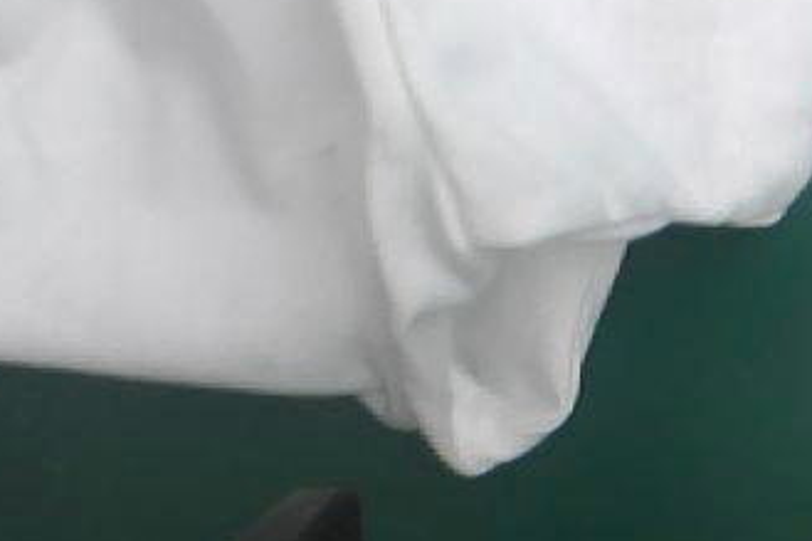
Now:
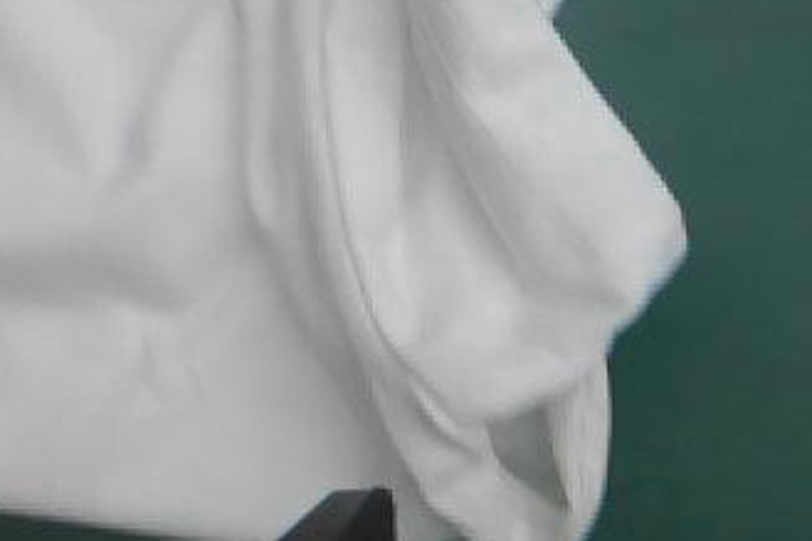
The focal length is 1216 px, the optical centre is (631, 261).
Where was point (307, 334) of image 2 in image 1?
[172, 85]
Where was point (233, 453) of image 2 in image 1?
[93, 247]
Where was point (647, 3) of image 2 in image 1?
out of view
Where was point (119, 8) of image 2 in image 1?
out of view
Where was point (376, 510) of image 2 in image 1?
on the gripper
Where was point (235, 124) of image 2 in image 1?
out of view
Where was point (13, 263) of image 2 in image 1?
out of view
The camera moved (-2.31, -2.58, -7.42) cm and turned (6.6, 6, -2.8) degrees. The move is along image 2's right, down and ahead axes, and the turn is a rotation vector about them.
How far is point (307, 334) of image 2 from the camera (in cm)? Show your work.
Match in image 1: (172, 85)
Lens distortion: small
With the camera's turn undone = (172, 85) rotated by (-6.6, -6, 2.8) degrees = (32, 195)
Parallax in x = 32 - 307 = -275 px
Pixels from centre = 32 - 631 = -599 px
Depth = (focal length * move right - pixels from centre * move ahead) / parallax = (1216 * (-2.31) - (-599) * (-7.42)) / (-275) = (-2808.96 - 4444.58) / (-275) = -7253.54 / (-275) = 26.4 cm
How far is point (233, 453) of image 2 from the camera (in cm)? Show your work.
Match in image 1: (93, 247)
Lens distortion: small
With the camera's turn undone = (93, 247) rotated by (-6.6, -6, 2.8) degrees = (-72, 360)
Parallax in x = -72 - 233 = -305 px
Pixels from centre = -72 - 631 = -703 px
Depth = (focal length * move right - pixels from centre * move ahead) / parallax = (1216 * (-2.31) - (-703) * (-7.42)) / (-305) = (-2808.96 - 5216.26) / (-305) = -8025.22 / (-305) = 26.3 cm
